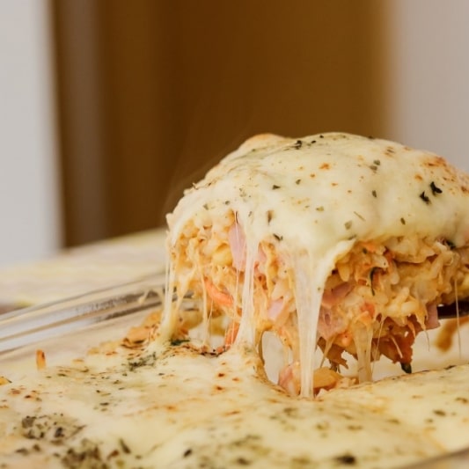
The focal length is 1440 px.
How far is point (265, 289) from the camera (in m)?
0.413
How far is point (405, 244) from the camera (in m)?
0.403
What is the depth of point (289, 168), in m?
0.416
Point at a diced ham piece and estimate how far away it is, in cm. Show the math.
Pixel: (238, 246)
Opposite edges: (235, 222), (241, 270)
Apparent size = √((241 - 235)² + (270 - 222)²) = 48 px
Physical size ≈ 1.4 cm
Distance = focal length × physical size / apparent size = 1440 × 1.4 / 48 = 42.0 cm
